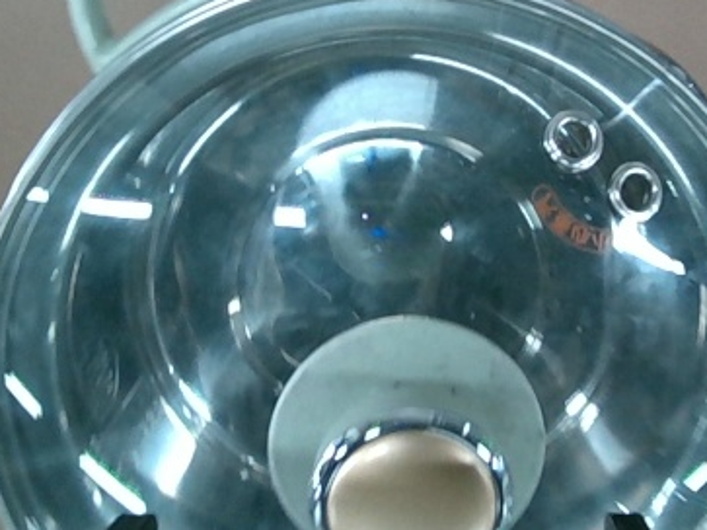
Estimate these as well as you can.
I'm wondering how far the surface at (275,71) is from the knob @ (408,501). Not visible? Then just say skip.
approx 12.9 centimeters
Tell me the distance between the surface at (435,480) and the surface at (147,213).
Estimated: 13.2 centimeters.
